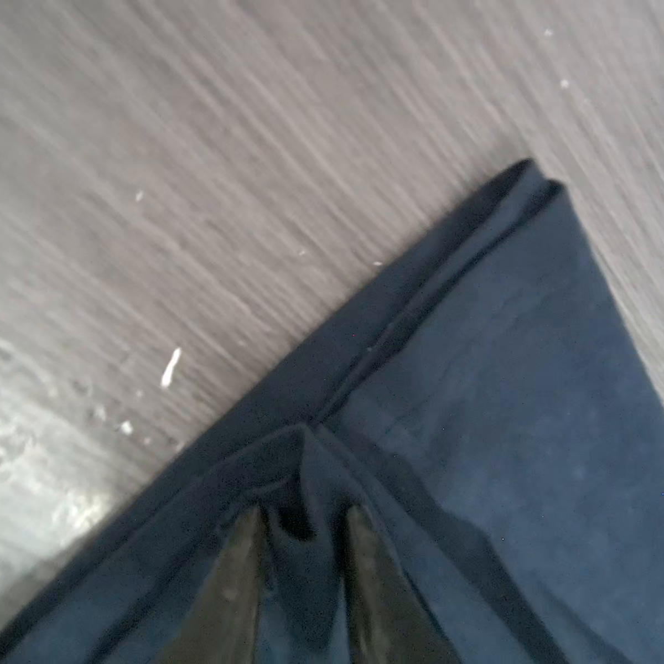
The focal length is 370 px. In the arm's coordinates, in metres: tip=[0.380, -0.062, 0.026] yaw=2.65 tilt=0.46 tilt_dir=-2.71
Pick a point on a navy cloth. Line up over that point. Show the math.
Navy cloth: at (462, 409)
Spot straight below the gripper: (291, 536)
Offset right in the picture: about 0.055 m
Offset up in the picture: about 0.025 m
Picture right, in the arm's axes = (cos(yaw), sin(yaw)) = (cos(2.65), sin(2.65)) = (-0.882, 0.472)
Picture up, in the arm's axes = (-sin(yaw), cos(yaw)) = (-0.472, -0.882)
Move = offset right * picture right + offset up * picture up = 0.055 * (-0.882, 0.472) + 0.025 * (-0.472, -0.882) = (-0.060, 0.004) m
Goal = tip + move = (0.380, -0.062) + (-0.060, 0.004) = (0.320, -0.058) m
Distance to move = sqrt((-0.060)^2 + 0.004^2) = 0.060 m
Lined up before the move (within 0.02 m)? 0.060 >= 0.02, so no
